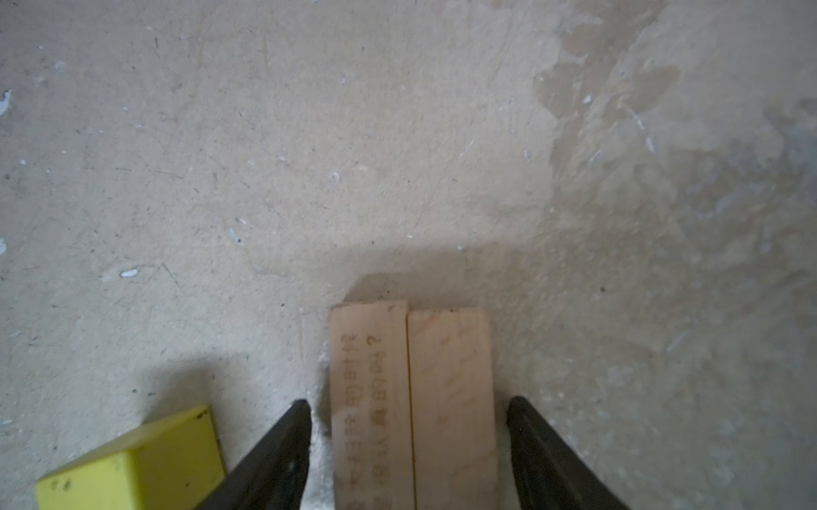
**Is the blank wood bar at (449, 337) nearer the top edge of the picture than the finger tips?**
yes

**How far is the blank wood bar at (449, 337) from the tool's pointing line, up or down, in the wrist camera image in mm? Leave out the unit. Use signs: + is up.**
27

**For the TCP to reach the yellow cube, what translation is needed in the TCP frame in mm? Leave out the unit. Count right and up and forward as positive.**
[-70, -1, -14]

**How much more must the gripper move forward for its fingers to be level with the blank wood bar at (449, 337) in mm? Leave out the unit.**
5

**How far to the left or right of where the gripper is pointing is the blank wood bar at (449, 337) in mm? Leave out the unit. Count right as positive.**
14

